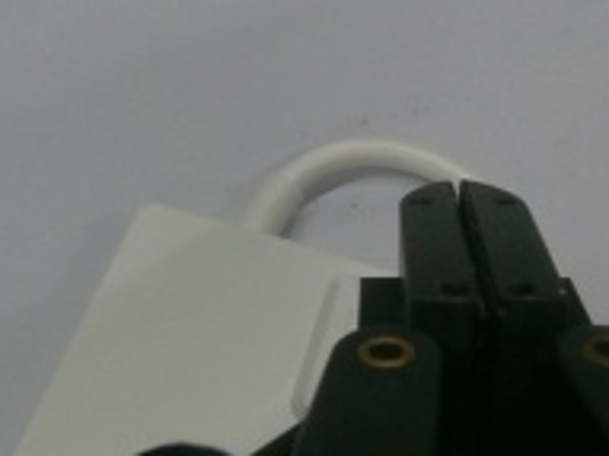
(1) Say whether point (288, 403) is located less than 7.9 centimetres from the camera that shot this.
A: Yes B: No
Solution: B
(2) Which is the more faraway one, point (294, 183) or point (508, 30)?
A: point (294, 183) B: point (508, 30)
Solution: B
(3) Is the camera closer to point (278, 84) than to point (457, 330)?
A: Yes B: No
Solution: B
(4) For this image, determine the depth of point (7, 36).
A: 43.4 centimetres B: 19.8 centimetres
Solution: B
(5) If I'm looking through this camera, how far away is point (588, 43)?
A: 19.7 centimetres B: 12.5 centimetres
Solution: A
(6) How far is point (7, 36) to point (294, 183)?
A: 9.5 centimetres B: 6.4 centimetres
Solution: A
